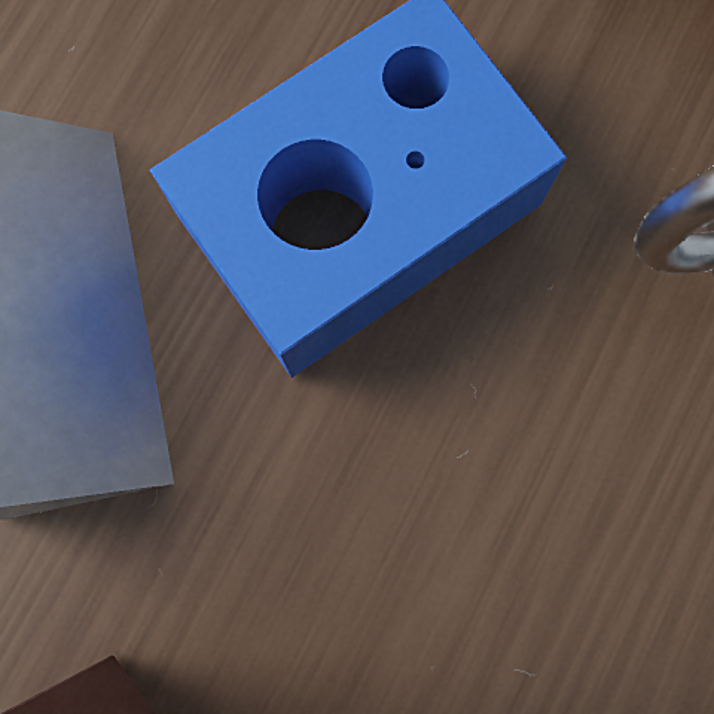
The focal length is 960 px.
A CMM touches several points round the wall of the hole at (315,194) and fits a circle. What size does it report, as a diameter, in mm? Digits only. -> 28
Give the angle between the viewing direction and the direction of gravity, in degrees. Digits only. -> 10
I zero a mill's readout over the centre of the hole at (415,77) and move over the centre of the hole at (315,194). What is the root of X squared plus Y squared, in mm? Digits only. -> 39
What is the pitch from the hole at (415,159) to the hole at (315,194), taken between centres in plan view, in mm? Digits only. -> 26
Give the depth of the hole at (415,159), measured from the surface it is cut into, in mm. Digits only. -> 8
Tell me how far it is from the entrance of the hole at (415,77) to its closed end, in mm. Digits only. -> 30
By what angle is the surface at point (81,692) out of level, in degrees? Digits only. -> 90
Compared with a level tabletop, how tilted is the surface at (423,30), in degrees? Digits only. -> 0
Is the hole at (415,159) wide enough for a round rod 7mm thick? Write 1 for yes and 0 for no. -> 0
